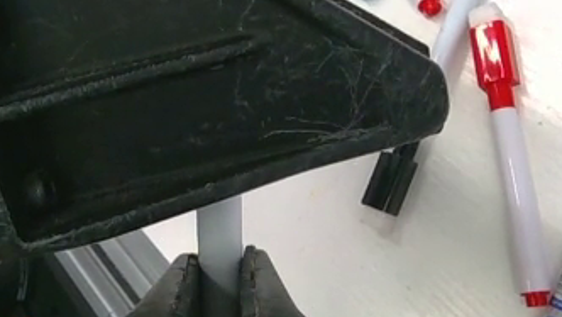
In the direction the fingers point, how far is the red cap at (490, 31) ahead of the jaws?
About 11.9 centimeters along the axis.

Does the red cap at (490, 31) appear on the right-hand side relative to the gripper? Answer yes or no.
yes

